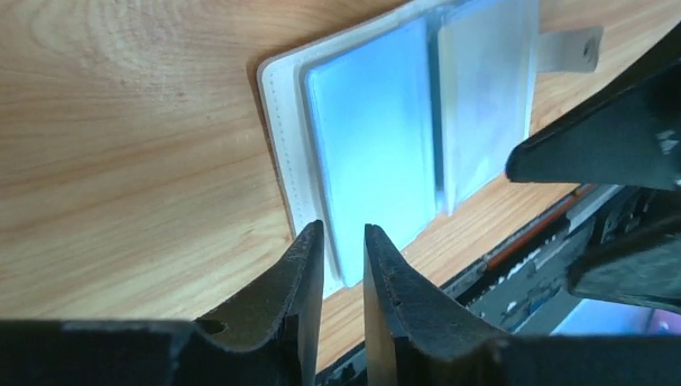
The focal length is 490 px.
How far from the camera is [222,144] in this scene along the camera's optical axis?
0.493 feet

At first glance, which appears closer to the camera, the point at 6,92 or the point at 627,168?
the point at 6,92

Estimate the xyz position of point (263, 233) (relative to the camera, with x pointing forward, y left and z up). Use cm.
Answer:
(17.4, 2.8, -1.4)

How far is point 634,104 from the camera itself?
15.7 centimetres

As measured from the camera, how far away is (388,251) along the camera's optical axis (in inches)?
4.65

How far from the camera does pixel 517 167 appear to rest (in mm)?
170

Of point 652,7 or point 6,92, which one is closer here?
point 6,92

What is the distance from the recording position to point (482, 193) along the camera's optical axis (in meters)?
0.270

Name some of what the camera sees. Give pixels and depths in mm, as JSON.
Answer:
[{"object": "wood-grain table", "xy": [66, 72], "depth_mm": 115}, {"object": "card holder", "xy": [390, 128], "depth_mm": 186}]

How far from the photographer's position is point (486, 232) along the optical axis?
290mm

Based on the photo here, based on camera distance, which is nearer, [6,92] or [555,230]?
[6,92]

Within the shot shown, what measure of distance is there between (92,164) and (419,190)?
13.0 centimetres

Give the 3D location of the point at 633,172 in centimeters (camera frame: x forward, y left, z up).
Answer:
(17.6, -10.8, 0.8)

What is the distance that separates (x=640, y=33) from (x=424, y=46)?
0.247 m

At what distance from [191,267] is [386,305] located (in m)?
0.092

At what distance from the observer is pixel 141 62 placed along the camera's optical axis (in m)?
0.125

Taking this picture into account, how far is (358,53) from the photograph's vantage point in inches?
6.43

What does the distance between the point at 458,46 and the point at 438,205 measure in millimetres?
74
